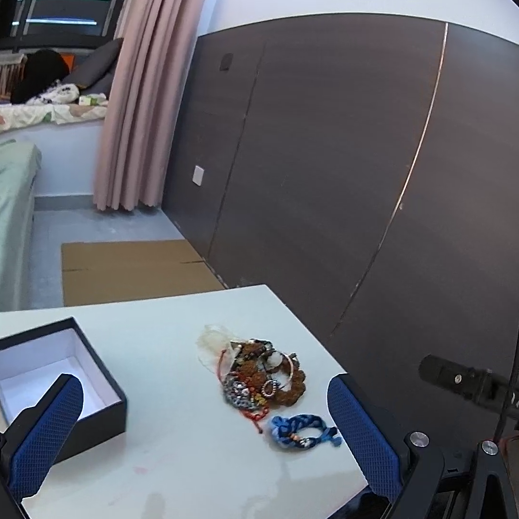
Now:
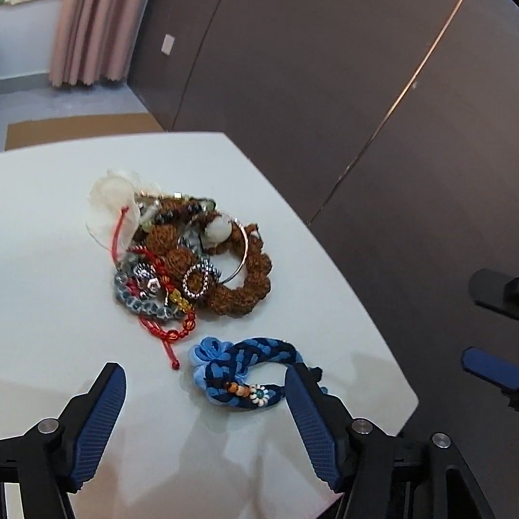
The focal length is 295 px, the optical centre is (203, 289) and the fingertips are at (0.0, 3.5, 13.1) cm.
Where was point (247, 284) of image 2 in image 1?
[293, 388]
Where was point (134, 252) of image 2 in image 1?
[232, 375]
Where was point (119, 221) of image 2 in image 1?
[220, 357]
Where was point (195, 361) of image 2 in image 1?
[272, 426]
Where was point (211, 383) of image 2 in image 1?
[281, 435]
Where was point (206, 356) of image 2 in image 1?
[277, 424]
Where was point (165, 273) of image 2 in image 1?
[252, 385]
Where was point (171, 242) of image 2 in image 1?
[254, 369]
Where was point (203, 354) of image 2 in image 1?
[275, 423]
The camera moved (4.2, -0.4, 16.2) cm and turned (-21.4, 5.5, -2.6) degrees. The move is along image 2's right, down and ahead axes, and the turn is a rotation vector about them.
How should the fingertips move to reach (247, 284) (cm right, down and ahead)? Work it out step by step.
Match in image 1: (293, 388)
Lens distortion: too large to triangulate
Depth by eye ≈ 19.8 cm
Right of the camera = (x − centre x) × depth ÷ focal length = (247 − 203) × 19.8 ÷ 295 = 3.0 cm
Down from the camera = (y − centre y) × depth ÷ focal length = (284 − 289) × 19.8 ÷ 295 = -0.3 cm
From the fingertips = (right, down, depth) − fingertips = (3.0, -0.3, 19.8) − (0.0, 3.5, 13.1) = (3.0, -3.8, 6.7) cm
Between the fingers? no
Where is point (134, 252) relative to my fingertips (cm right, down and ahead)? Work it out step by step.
Match in image 1: (232, 375)
Lens distortion: small
Without the rotation = (232, 375) rotated by (21.4, -5.5, 2.6) degrees = (201, 263)
Disparity in x = 201 − 134 = 67 px
Pixels from centre = 201 − 203 = -2 px
Depth = (focal length × move right − pixels from centre × move ahead) ÷ disparity = (295 × 4.2 − (-2) × 16.2) ÷ 67 = (1239 − (-32.4)) ÷ 67 = 1271.4 ÷ 67 = 19.0 cm
Right of the camera ≈ -4.6 cm
Down from the camera ≈ -2.5 cm
From the fingertips = (right, down, depth) − fingertips = (-4.6, -2.5, 19.0) − (0.0, 3.5, 13.1) = (-4.6, -6.0, 5.9) cm
Between the fingers? no
